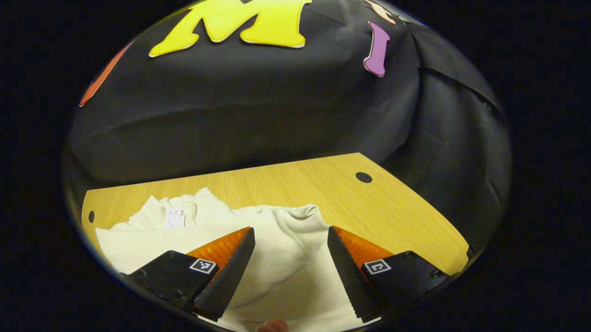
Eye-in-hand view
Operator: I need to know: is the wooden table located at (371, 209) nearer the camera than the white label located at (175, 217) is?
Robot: no
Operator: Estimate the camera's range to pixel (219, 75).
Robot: 20.8 cm
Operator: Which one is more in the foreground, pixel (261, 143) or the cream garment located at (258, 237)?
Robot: the cream garment located at (258, 237)
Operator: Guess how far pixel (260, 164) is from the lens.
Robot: 37.9 cm
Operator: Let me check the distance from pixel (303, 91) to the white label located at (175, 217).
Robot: 39.0 cm
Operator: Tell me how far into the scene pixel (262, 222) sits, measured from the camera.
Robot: 22.5 cm
